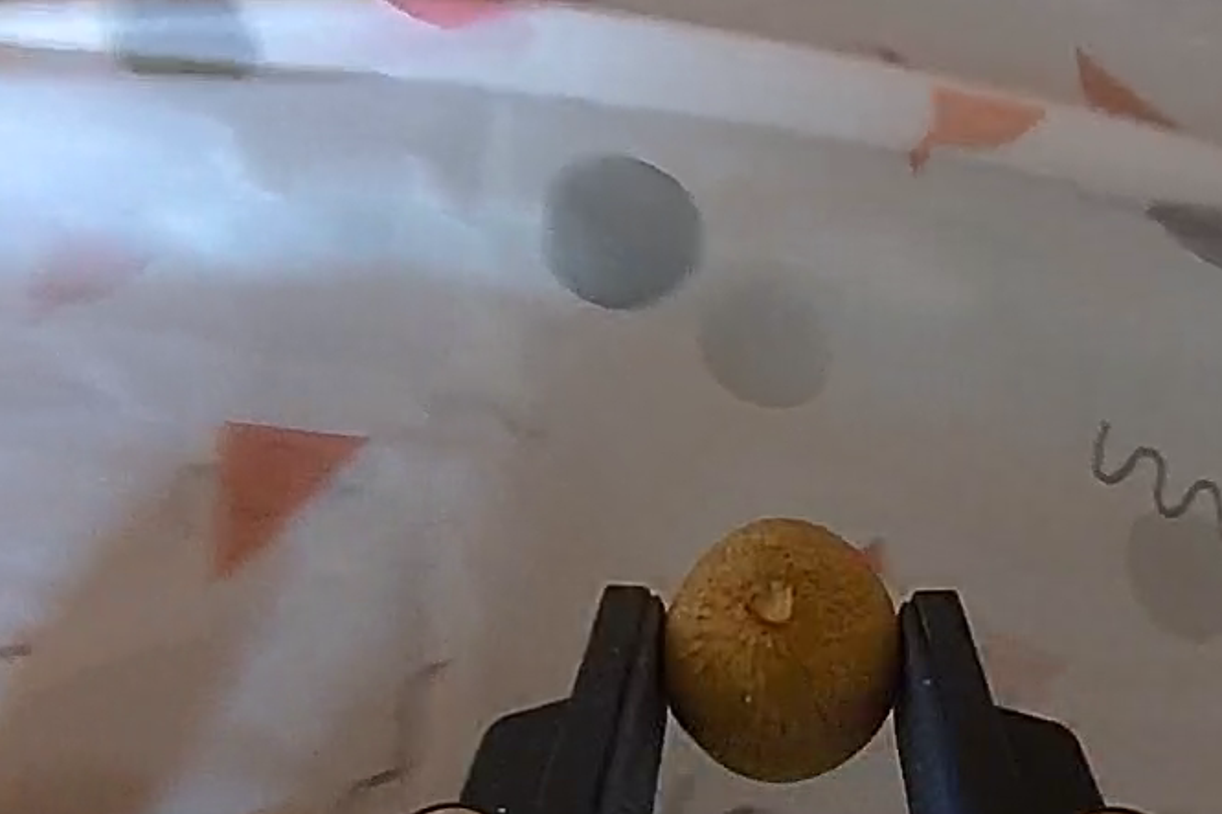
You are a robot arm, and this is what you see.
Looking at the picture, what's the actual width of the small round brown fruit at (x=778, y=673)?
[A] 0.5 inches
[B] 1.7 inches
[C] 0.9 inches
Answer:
C
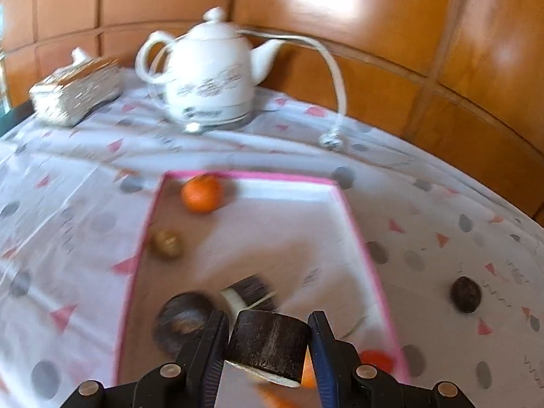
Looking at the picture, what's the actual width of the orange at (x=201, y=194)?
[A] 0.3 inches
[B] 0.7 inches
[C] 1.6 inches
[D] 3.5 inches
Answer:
C
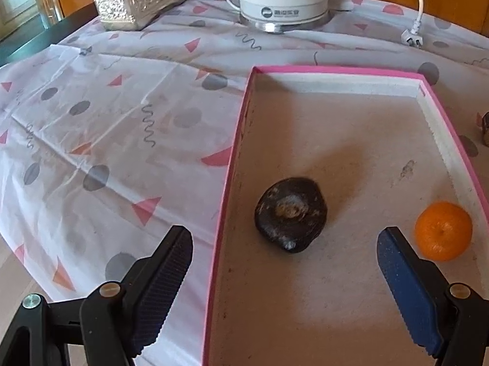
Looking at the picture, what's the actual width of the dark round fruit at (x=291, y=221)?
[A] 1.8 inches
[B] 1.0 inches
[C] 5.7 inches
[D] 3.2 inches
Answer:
A
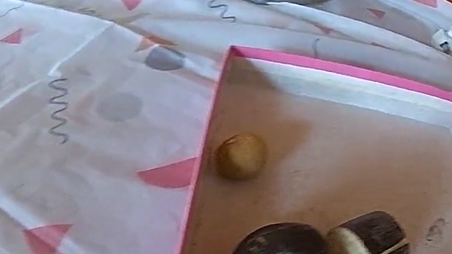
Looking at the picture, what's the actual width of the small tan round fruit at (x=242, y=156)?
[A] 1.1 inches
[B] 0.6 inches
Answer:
A
